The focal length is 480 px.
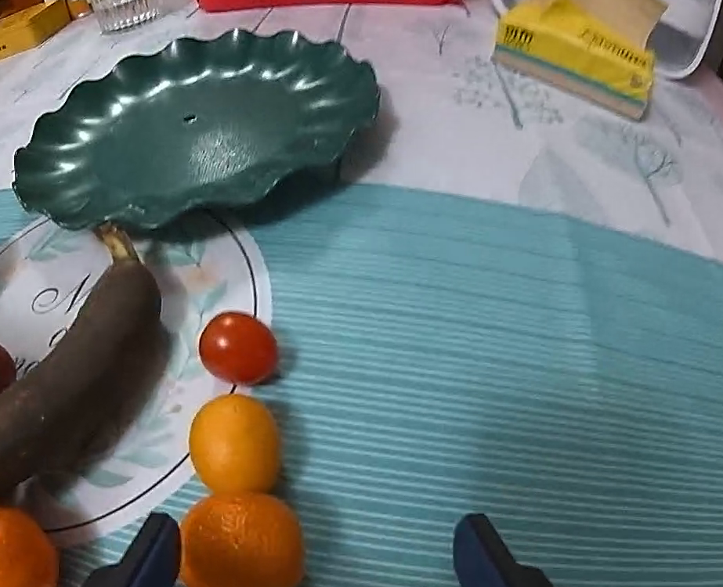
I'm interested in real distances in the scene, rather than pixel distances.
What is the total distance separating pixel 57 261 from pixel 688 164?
1.463 feet

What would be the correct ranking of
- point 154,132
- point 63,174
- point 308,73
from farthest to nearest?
point 308,73, point 154,132, point 63,174

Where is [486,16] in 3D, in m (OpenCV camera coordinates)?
(0.145, -0.323, 0.470)

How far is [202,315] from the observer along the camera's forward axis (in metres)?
0.20

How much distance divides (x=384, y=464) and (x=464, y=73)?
321 mm

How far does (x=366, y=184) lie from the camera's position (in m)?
0.26

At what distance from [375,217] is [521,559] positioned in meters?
0.17

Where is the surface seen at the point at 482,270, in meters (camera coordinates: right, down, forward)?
(0.057, -0.012, 0.223)

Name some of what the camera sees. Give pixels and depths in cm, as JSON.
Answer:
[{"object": "mandarin", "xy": [240, 547], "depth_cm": 11.4}, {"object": "green plate", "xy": [198, 129], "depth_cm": 28.7}]

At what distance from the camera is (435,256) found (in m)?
0.23

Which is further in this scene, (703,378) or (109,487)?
(703,378)

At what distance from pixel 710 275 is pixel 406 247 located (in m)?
0.19

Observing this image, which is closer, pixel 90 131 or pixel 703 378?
pixel 703 378

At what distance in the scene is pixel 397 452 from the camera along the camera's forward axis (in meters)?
0.17

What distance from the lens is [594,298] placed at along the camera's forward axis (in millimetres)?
216

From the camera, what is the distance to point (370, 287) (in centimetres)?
21.4

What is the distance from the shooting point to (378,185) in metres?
0.26

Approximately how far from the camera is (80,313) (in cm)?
16.8
